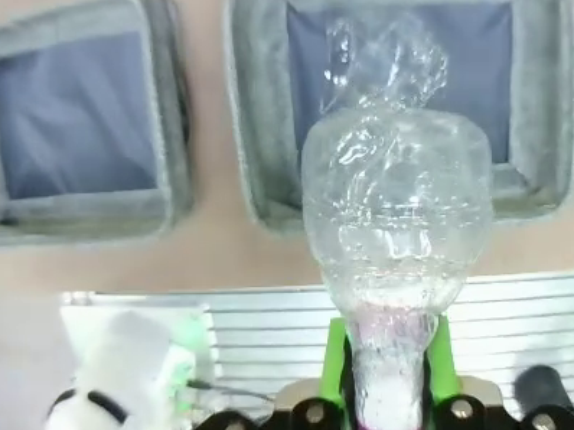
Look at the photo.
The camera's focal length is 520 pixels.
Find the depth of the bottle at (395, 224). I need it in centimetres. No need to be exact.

12 cm

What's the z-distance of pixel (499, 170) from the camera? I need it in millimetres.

472 mm

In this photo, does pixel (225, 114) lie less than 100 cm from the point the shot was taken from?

yes

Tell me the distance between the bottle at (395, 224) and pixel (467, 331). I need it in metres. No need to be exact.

0.64 m

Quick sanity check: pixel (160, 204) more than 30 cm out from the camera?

yes

